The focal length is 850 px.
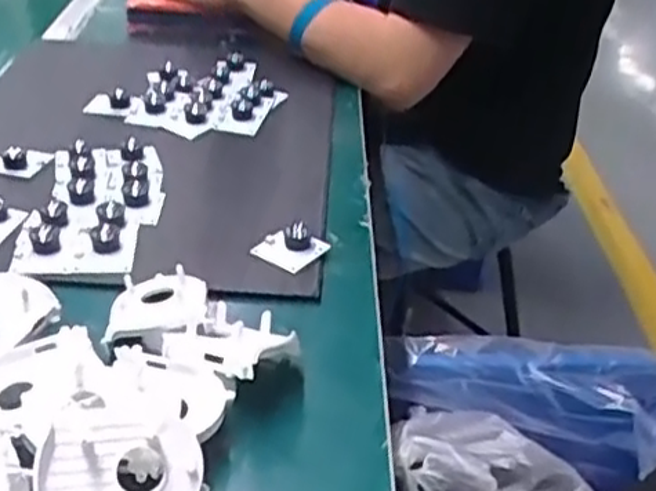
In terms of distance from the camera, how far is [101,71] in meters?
0.85

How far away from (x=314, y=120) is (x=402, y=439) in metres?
0.38

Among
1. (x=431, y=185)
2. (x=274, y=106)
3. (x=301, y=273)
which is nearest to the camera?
(x=301, y=273)

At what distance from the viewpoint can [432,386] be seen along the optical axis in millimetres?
772

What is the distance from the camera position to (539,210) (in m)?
1.08

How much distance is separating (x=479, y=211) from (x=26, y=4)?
1.02 meters

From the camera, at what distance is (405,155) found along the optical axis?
1.01 meters

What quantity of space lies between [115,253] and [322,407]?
8.22 inches

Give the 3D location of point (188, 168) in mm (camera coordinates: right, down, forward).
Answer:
(-126, -69, 758)

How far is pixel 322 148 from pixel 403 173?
0.798ft

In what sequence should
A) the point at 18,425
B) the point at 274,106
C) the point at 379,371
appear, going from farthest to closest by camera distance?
the point at 274,106 > the point at 379,371 > the point at 18,425

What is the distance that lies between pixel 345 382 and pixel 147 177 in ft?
0.94

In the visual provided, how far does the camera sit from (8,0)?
5.186ft

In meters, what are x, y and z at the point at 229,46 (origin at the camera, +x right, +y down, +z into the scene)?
(-0.107, -0.218, 0.922)

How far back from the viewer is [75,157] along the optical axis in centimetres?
71.1

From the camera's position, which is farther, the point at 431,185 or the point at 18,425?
the point at 431,185

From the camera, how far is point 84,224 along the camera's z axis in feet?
2.11

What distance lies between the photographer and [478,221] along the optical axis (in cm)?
103.4

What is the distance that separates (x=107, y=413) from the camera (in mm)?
440

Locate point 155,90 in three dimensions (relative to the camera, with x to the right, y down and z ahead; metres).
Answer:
(-0.168, -0.152, 0.819)

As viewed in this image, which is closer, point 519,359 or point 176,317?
point 176,317

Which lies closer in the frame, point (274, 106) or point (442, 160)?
point (274, 106)

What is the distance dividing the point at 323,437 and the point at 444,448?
0.10 metres
